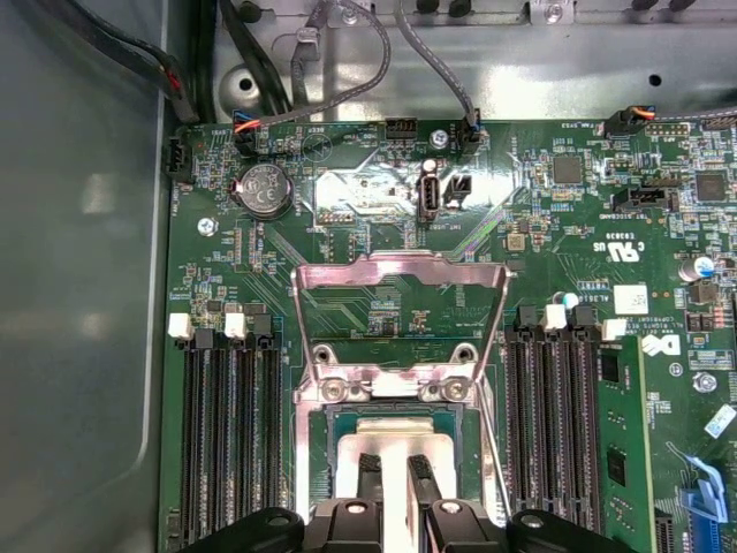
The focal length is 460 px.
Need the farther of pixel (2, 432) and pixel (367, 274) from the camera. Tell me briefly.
That's pixel (367, 274).

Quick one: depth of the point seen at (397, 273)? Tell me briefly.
7.1 inches from the camera.

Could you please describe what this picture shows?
A black gripper is positioned over the processor socket of a green circuit board, which has memory slots on both sides and sits inside a grey metal case.

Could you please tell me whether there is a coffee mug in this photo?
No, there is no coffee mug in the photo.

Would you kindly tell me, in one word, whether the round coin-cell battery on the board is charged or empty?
Unknown

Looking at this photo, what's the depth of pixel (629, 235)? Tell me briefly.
Close to 7.1 inches.

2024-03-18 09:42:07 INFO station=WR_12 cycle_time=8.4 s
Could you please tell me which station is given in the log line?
The station in the log line is WR_12.

